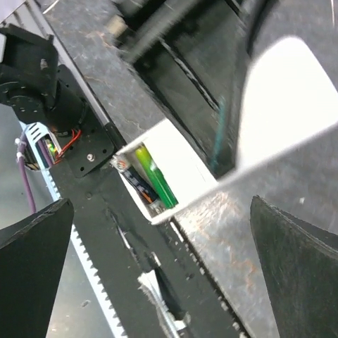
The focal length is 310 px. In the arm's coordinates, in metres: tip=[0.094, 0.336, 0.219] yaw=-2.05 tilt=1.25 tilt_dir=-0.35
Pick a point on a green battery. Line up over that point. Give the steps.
Green battery: at (155, 176)
Where the gripper would land: (230, 244)
Offset right in the image ≈ -0.017 m
Offset up in the image ≈ 0.027 m
Image right, in the arm's axes = (cos(yaw), sin(yaw)) = (cos(-2.05), sin(-2.05)) = (-0.461, -0.887)
Image up, in the arm's axes = (-sin(yaw), cos(yaw)) = (0.887, -0.461)
Move = offset right × image right + offset up × image up = -0.017 × (-0.461, -0.887) + 0.027 × (0.887, -0.461) = (0.032, 0.003) m
Goal = tip + move = (0.094, 0.336) + (0.032, 0.003) = (0.126, 0.339) m
Distance to move = √(0.032² + 0.003²) = 0.032 m
Already lined up (within 0.02 m)? 0.032 ≥ 0.02, so no
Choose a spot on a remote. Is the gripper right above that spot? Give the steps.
Remote: at (281, 106)
Where the gripper would land: (230, 244)
Offset right in the image ≈ 0.062 m
Offset up in the image ≈ 0.052 m
Image right, in the arm's axes = (cos(yaw), sin(yaw)) = (cos(-2.05), sin(-2.05)) = (-0.461, -0.887)
Image up, in the arm's axes = (-sin(yaw), cos(yaw)) = (0.887, -0.461)
Move = offset right × image right + offset up × image up = 0.062 × (-0.461, -0.887) + 0.052 × (0.887, -0.461) = (0.018, -0.079) m
Goal = tip + move = (0.094, 0.336) + (0.018, -0.079) = (0.112, 0.257) m
Distance to move = √(0.018² + (-0.079)²) = 0.081 m
Lined up (within 0.02 m)? 0.081 ≥ 0.02, so no
